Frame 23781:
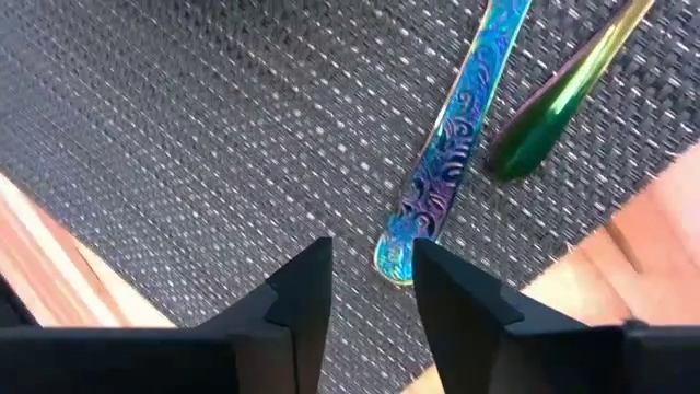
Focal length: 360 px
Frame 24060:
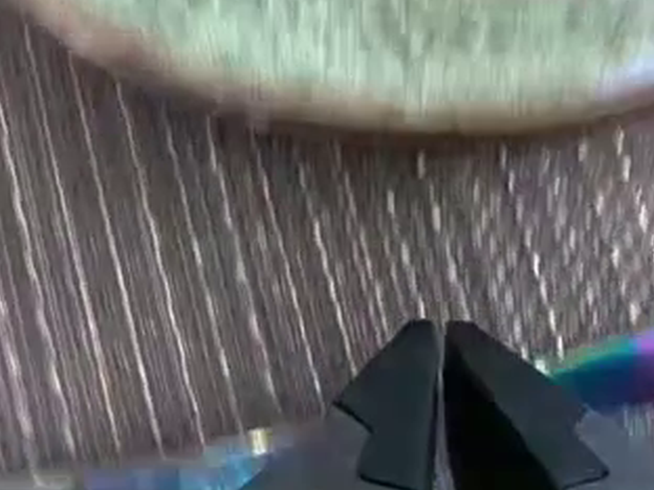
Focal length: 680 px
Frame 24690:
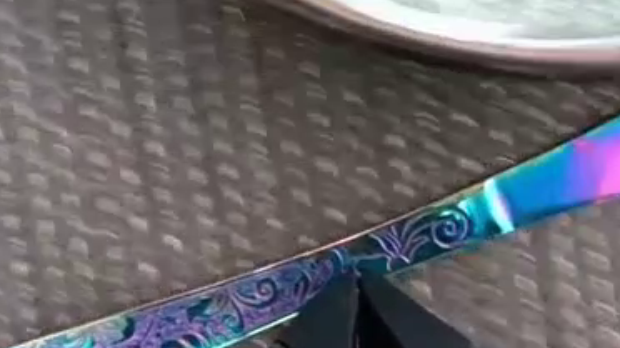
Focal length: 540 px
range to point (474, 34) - 111 mm
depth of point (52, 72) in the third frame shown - 123 mm
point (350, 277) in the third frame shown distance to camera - 102 mm
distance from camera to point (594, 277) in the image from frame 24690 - 108 mm
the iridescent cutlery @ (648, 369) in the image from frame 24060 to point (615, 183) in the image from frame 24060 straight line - 34 mm
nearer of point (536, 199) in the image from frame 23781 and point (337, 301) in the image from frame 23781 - point (536, 199) in the image from frame 23781
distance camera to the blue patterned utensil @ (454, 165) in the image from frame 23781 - 116 mm
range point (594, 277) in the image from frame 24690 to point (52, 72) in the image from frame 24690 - 124 mm
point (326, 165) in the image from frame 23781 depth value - 129 mm
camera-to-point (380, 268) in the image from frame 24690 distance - 113 mm
